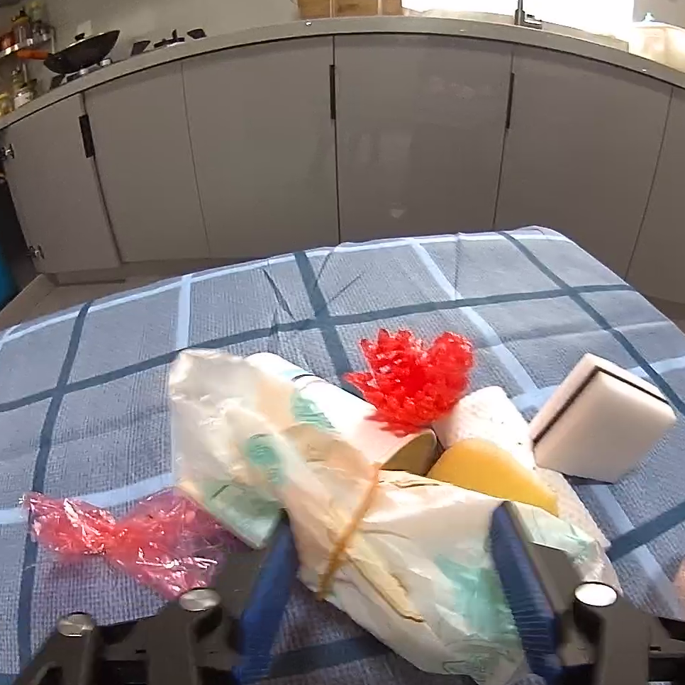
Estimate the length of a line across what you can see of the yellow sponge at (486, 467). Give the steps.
Real size ≈ 4.5 cm
Endpoints: (441, 454), (546, 485)
Size in the image = √((546 - 441)² + (485 - 454)²) = 109 px
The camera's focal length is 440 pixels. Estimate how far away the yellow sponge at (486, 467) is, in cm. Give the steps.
Depth = focal length · real size / size in the image = 440 · 4.5 / 109 = 18.2 cm
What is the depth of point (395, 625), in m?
0.103
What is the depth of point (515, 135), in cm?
90.9
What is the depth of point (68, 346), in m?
0.289
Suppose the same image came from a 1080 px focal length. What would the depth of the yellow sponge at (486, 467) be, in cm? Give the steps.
Depth = focal length · real size / size in the image = 1080 · 4.5 / 109 = 44.6 cm
